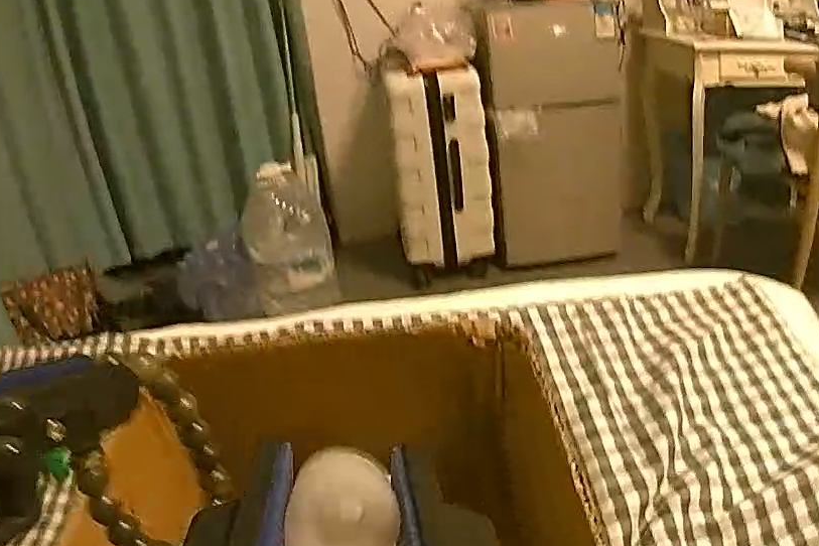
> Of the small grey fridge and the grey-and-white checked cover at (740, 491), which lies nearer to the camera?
grey-and-white checked cover
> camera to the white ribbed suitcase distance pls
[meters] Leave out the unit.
1.6
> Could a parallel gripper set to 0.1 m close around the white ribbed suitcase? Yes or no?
no
